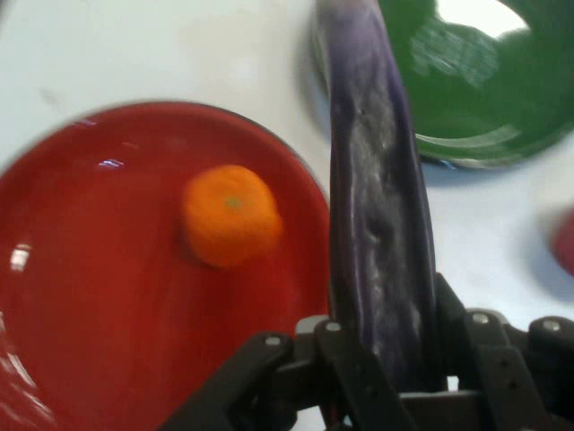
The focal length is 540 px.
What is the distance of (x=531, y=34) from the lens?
0.440 metres

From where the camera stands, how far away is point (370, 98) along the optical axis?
180 mm

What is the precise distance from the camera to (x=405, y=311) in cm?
15.8

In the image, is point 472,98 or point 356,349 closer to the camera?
point 356,349

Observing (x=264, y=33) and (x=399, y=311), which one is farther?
(x=264, y=33)

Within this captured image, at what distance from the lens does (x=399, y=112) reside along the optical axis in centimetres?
17.8

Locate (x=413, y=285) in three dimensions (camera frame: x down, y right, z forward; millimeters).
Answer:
(21, 37, 160)

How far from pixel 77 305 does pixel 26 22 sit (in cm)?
23.4

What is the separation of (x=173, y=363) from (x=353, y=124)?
0.746 feet

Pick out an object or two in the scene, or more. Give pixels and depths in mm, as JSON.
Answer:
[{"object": "orange fruit", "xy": [231, 213], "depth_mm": 332}, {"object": "green plate", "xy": [485, 100], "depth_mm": 419}, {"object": "eggplant", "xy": [377, 206], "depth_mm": 169}]

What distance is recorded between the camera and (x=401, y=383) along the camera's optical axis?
0.151m

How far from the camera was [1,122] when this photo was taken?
399 millimetres

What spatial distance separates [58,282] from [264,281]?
0.134 meters

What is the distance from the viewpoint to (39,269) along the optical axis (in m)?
0.360

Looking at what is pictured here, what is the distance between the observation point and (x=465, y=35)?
0.439 m

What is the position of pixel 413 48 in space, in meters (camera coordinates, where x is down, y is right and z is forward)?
(-0.132, 0.100, 0.433)

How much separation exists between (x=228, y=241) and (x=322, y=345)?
21.6 cm

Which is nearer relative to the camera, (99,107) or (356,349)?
(356,349)
